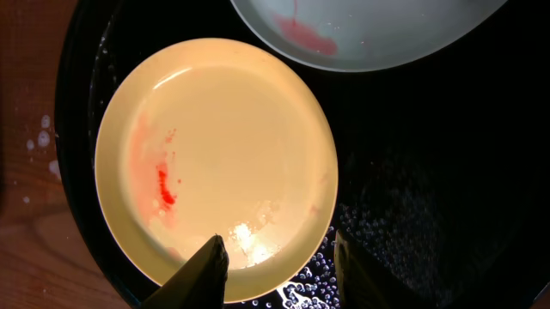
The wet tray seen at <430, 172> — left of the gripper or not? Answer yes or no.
No
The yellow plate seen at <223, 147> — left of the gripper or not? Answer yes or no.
Yes
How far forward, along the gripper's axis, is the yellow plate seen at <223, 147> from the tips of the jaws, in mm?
118 mm
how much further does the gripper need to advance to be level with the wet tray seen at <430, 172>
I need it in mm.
83 mm
